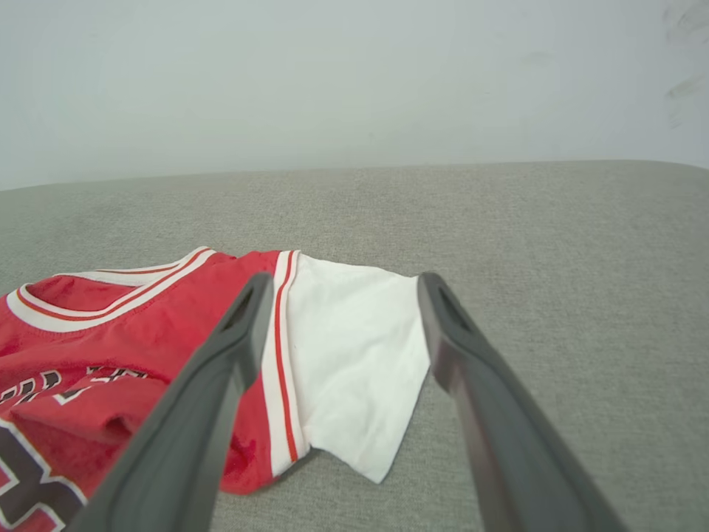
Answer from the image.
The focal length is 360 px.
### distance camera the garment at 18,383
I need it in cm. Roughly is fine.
21 centimeters

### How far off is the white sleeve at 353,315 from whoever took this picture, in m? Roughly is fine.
0.25 meters

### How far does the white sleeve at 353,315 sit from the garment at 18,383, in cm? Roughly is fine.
21 centimeters

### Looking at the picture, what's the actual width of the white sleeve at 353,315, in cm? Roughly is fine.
8 centimeters

